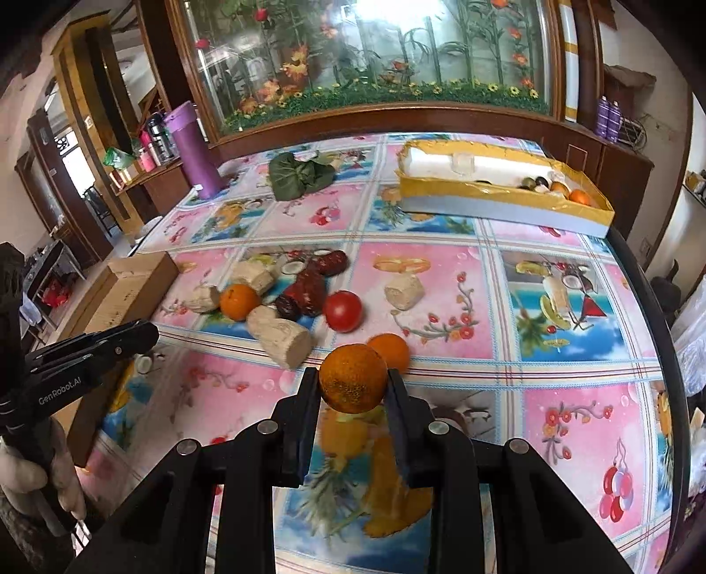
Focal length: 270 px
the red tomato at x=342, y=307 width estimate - 1.1 inches.
